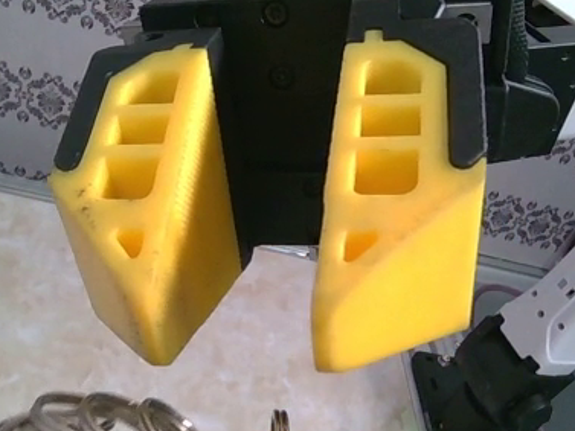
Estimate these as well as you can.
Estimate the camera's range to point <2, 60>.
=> From where the picture was taken, point <2, 60> is about 26.2 inches away.
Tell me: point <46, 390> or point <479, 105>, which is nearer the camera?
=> Between point <46, 390> and point <479, 105>, the lens is nearest to point <479, 105>.
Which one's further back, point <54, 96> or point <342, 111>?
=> Of point <54, 96> and point <342, 111>, the one farther from the camera is point <54, 96>.
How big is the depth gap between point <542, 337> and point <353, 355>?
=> Relative to the camera, point <542, 337> is deeper than point <353, 355> by 15.0 inches.
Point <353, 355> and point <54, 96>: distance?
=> As the crow flies, point <353, 355> to point <54, 96> is 26.9 inches.
